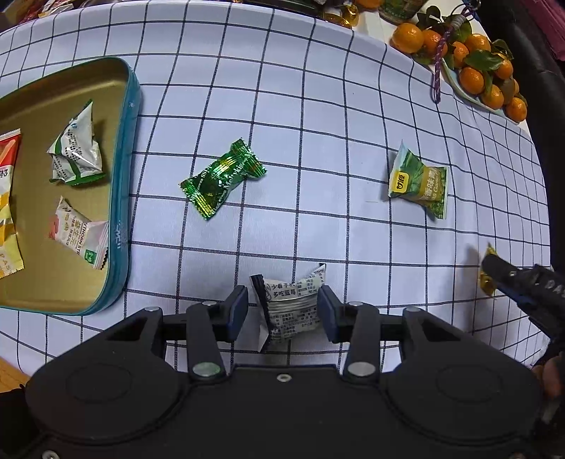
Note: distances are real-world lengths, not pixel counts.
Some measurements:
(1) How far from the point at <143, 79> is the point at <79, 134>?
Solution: 85mm
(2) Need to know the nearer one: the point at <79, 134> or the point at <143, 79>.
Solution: the point at <79, 134>
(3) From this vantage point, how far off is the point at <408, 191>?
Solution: 200mm
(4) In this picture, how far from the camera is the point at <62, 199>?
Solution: 152mm
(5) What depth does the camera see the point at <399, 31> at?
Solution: 231mm
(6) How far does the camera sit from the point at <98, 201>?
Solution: 168mm
